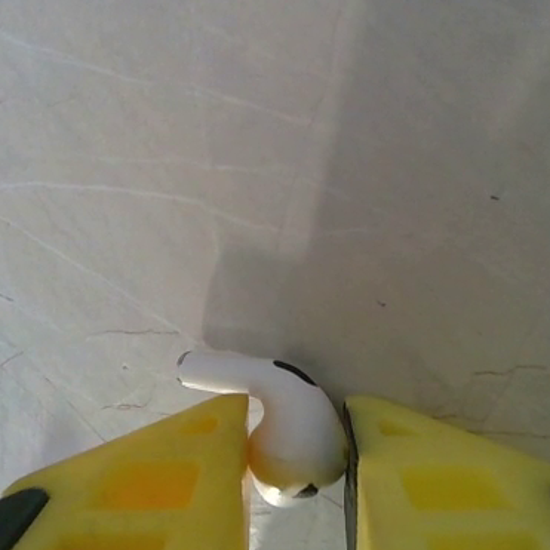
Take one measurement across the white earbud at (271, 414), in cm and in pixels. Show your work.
Actual size ≈ 2.6 cm
Edges: (227, 351), (323, 487)
Size in pixels = sqrt((323 - 227)^2 + (487 - 351)^2) = 166 px
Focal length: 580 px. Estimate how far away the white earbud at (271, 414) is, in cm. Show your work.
Distance from the camera = focal length * actual size / size in pixels = 580 * 2.6 / 166 = 9.1 cm
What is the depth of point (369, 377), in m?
0.088
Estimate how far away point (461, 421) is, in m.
0.083
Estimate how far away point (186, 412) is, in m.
0.082
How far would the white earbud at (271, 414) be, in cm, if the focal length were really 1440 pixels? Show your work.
Distance from the camera = focal length * actual size / size in pixels = 1440 * 2.6 / 166 = 22.6 cm
